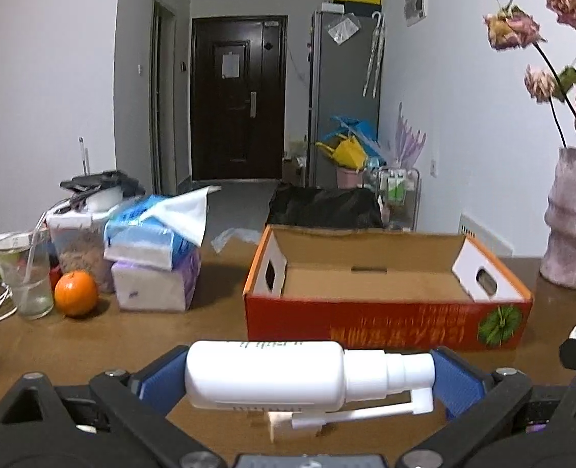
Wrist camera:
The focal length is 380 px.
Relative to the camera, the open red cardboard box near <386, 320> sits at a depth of 38 cm.
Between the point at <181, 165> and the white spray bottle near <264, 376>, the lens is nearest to the white spray bottle near <264, 376>.
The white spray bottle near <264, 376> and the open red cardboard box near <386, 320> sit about 28 cm from each other.
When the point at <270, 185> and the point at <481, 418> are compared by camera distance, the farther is the point at <270, 185>.
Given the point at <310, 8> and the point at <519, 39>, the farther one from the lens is the point at <310, 8>.
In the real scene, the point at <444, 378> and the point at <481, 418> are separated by 5 cm, point to point.
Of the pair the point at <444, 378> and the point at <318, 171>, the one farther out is the point at <318, 171>.
